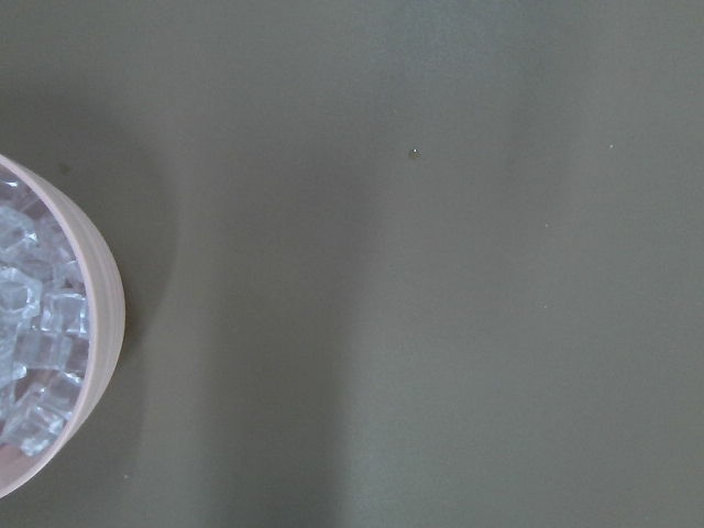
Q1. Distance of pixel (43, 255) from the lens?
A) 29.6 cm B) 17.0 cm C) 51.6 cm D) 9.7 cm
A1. A)

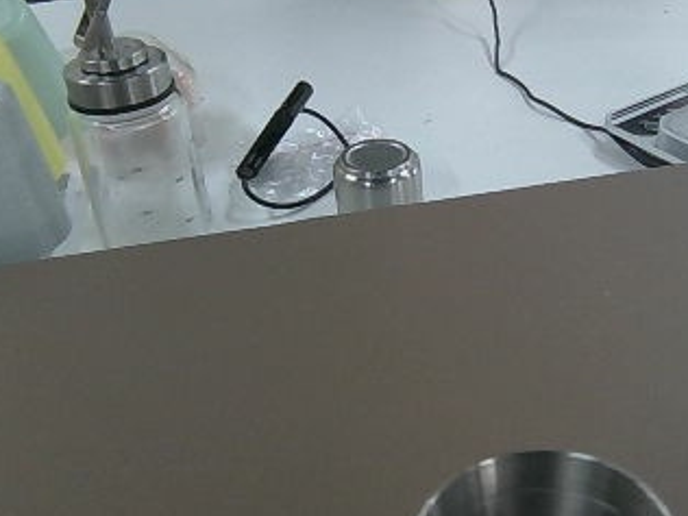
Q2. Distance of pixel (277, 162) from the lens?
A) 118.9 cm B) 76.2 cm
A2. B)

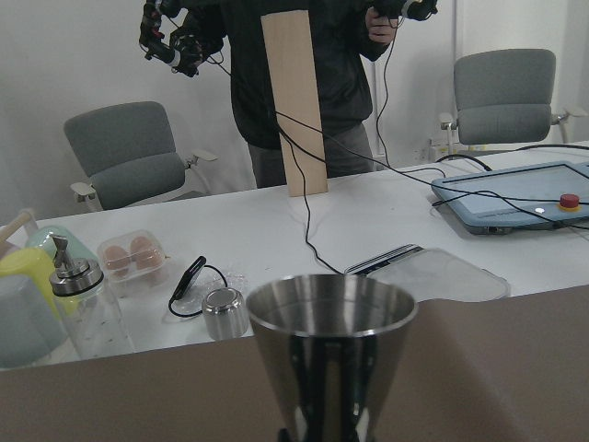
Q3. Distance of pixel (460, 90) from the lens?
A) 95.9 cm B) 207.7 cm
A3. B)

